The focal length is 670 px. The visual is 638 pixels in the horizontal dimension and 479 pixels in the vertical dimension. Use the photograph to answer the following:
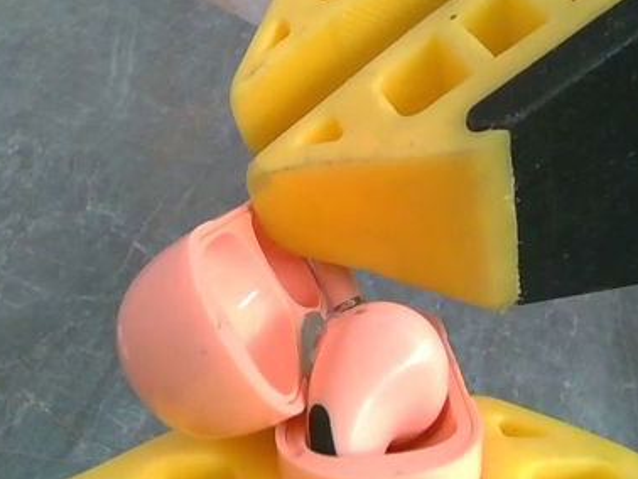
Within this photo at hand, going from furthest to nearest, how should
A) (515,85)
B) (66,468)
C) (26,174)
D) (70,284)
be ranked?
(26,174) → (70,284) → (66,468) → (515,85)

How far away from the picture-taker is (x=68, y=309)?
39.1 centimetres

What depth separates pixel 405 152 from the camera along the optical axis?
76 mm

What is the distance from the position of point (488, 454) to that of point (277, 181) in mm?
43

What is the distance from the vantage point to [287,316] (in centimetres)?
8.5

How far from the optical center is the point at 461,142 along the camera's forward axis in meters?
0.07

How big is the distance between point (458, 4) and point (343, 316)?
0.04m

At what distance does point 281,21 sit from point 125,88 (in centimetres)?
50.3

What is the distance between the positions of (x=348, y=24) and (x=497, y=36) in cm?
2.7

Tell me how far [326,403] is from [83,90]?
0.54m

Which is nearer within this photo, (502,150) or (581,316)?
(502,150)

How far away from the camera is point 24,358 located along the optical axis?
1.185ft

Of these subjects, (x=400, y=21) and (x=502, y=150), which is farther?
(x=400, y=21)

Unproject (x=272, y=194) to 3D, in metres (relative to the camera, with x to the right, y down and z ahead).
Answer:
(-0.006, -0.006, 0.092)

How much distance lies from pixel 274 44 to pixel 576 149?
0.176 feet

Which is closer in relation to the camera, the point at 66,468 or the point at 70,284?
the point at 66,468

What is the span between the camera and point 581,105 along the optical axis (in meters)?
0.07

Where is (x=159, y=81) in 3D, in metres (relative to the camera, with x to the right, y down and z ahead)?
(-0.141, -0.142, 0.597)

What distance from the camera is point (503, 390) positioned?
435 mm

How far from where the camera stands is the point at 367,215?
0.09 m

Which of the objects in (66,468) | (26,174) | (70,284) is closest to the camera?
(66,468)

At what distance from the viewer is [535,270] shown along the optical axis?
90mm

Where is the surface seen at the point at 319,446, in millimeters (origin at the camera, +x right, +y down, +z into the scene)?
(0, 19, 65)
